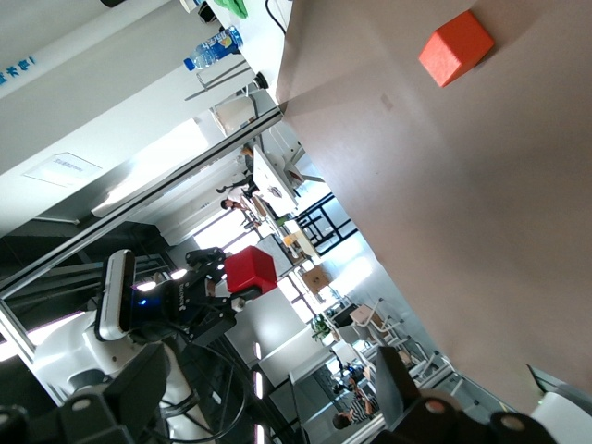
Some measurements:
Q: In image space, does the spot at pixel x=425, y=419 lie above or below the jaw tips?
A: below
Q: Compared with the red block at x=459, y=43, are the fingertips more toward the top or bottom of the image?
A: bottom
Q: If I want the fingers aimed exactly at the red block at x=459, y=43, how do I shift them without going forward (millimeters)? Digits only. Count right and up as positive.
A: (+189, +228)
